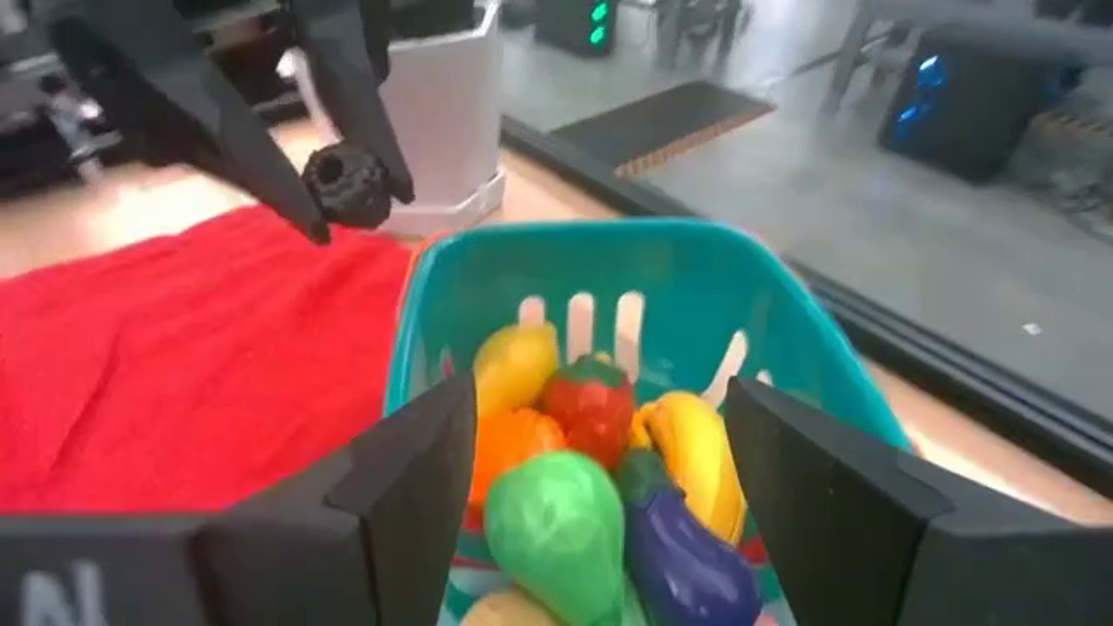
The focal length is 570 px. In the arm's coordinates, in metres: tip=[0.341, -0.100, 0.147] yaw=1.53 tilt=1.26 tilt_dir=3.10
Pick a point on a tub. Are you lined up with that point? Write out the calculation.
Tub: pixel (607, 286)
Where the gripper would land if it went straight down: below the image
Offset right in the image ~ 0.017 m
Offset up in the image ~ 0.171 m
Image right, in the arm's axes = (cos(yaw), sin(yaw)) = (cos(1.53), sin(1.53)) = (0.041, 0.999)
Image up, in the arm's axes = (-sin(yaw), cos(yaw)) = (-0.999, 0.041)
Move = offset right * image right + offset up * image up = 0.017 * (0.041, 0.999) + 0.171 * (-0.999, 0.041) = (-0.170, 0.024) m
Goal = tip + move = (0.341, -0.100) + (-0.170, 0.024) = (0.171, -0.076) m
Length of the move = sqrt((-0.170)**2 + 0.024**2) = 0.172 m
Lined up (within 0.02 m)? 0.172 >= 0.02, so no
